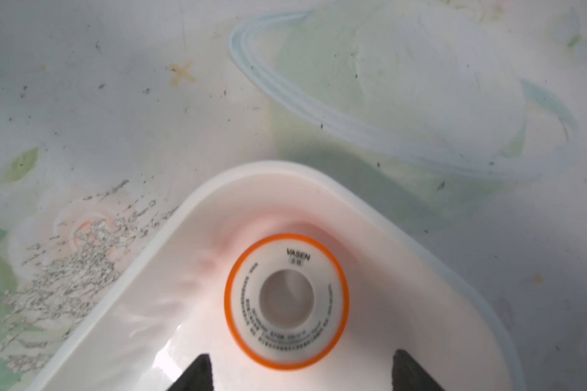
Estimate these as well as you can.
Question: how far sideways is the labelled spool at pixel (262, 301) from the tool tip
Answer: Left: 0.020 meters

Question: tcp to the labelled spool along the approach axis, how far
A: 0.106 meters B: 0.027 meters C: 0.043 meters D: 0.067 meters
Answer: C

